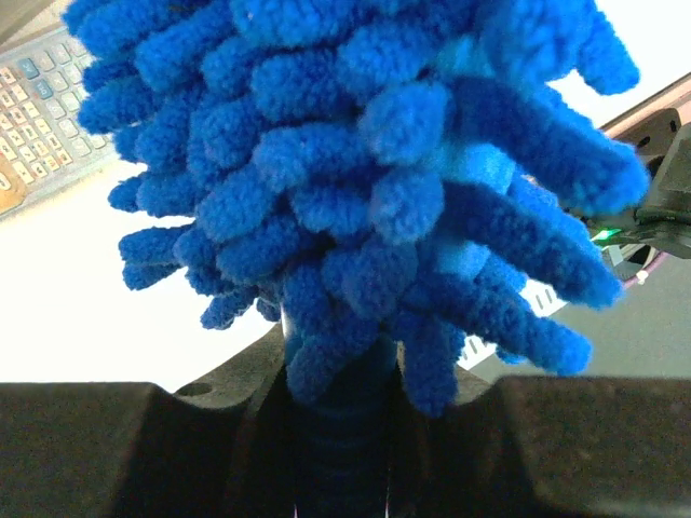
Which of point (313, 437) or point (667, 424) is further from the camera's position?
point (313, 437)

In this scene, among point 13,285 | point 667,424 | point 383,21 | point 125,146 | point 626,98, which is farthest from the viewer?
point 626,98

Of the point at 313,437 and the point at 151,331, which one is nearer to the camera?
the point at 313,437

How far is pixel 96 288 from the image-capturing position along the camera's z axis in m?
0.305

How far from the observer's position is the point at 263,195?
0.211 feet

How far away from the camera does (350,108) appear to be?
6.0 centimetres

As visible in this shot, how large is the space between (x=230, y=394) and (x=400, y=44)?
5.9 centimetres

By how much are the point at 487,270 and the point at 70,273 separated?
1.035ft

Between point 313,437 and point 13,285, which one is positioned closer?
point 313,437

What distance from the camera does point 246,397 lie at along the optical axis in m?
0.070

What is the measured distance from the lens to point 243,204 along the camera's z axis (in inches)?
2.51

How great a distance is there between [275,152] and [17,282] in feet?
1.048

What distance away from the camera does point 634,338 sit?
439 mm

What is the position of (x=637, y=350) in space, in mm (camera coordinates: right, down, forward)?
(308, 97, 443)

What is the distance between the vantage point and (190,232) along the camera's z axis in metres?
0.073

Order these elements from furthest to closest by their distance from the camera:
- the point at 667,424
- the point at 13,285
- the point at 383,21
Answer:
1. the point at 13,285
2. the point at 383,21
3. the point at 667,424

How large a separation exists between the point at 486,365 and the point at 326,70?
388 millimetres

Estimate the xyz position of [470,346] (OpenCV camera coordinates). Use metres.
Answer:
(0.115, 0.081, 0.390)

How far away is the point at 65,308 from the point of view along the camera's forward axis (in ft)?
0.993

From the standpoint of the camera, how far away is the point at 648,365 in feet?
1.478

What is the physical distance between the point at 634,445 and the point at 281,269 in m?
0.056

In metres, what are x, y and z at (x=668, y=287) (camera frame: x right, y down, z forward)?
(0.336, 0.030, 0.437)
